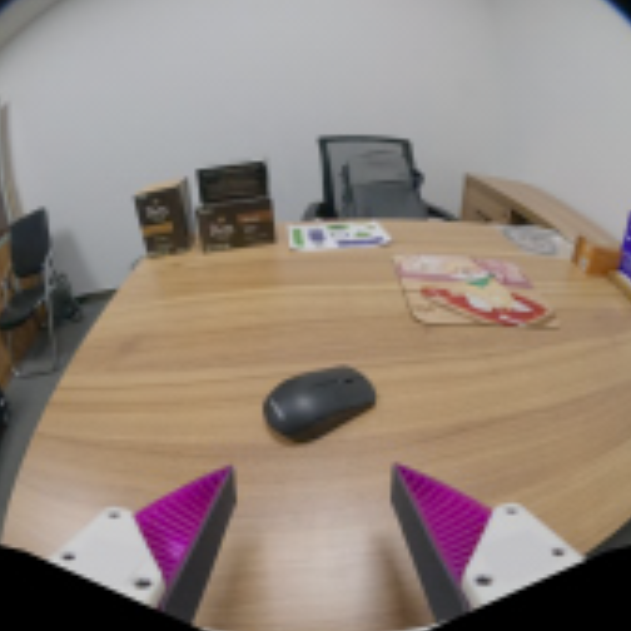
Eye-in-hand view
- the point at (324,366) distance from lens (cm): 35
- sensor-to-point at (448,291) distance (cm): 47
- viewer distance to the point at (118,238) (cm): 176
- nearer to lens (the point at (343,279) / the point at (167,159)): point at (343,279)
